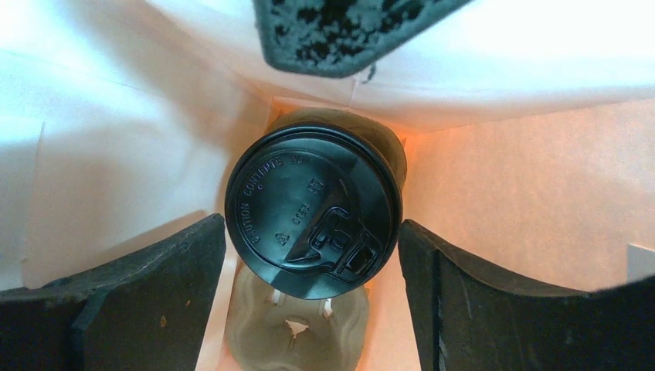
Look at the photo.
check: width of the black lid at (314, 204) < 0.2 metres?
(A) No
(B) Yes
Answer: (B) Yes
how far away is the black lid at (314, 204) from the camera in this shot
(A) 0.135 metres
(B) 0.071 metres
(C) 0.257 metres
Answer: (A) 0.135 metres
